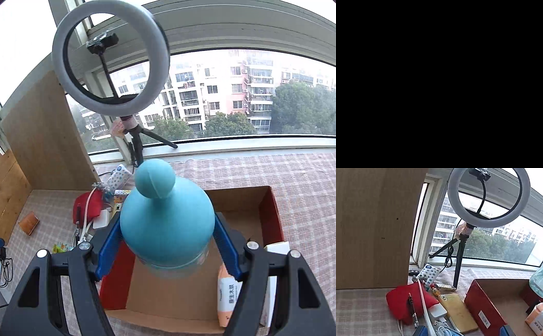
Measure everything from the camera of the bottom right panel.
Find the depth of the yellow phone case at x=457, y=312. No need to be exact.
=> Somewhere near 15 in.
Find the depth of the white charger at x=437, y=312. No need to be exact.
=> Somewhere near 14 in.
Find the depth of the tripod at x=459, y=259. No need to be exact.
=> Somewhere near 20 in.
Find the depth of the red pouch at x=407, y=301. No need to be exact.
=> Somewhere near 13 in.
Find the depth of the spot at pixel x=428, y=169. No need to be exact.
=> Somewhere near 15 in.
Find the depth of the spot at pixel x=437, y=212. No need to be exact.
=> Somewhere near 20 in.
